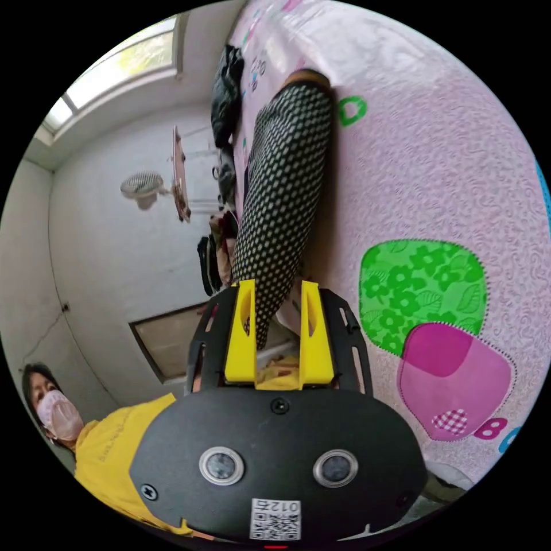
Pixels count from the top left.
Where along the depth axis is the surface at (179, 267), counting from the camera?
1528 millimeters.
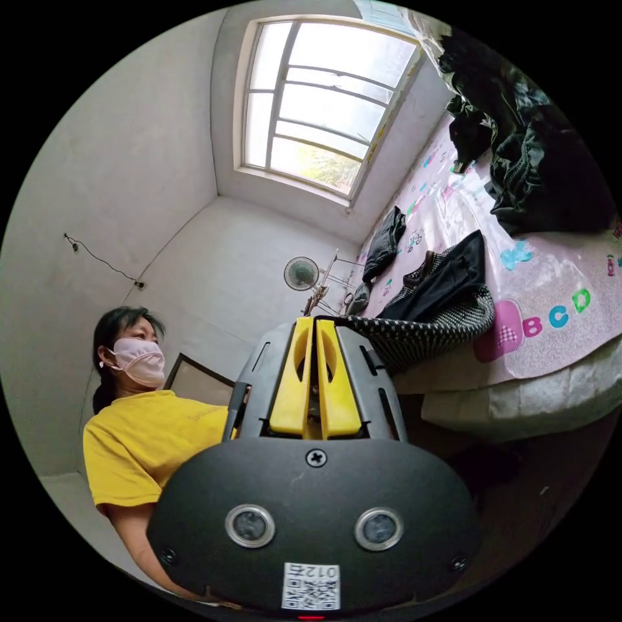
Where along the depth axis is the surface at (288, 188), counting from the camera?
2342 millimeters.
